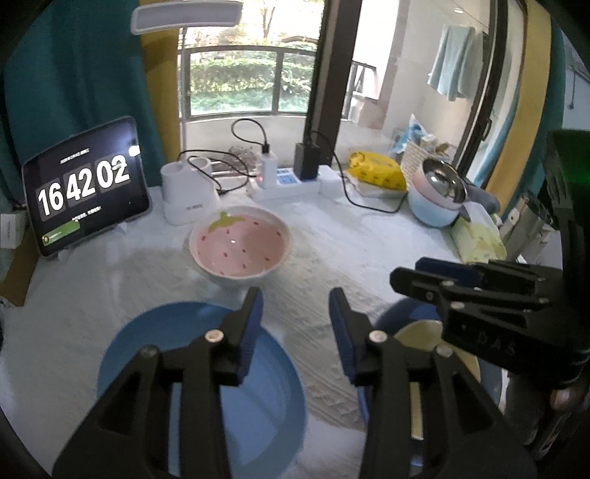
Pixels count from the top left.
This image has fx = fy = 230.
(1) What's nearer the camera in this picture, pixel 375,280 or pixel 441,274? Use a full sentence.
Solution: In the depth comparison of pixel 375,280 and pixel 441,274, the closer one is pixel 441,274.
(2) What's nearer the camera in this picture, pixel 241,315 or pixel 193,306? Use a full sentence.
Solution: In the depth comparison of pixel 241,315 and pixel 193,306, the closer one is pixel 241,315.
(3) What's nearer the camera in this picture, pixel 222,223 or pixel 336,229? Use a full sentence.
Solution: In the depth comparison of pixel 222,223 and pixel 336,229, the closer one is pixel 222,223.
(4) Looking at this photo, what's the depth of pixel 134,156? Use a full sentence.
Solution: Relative to the camera, pixel 134,156 sits at a depth of 29 cm.
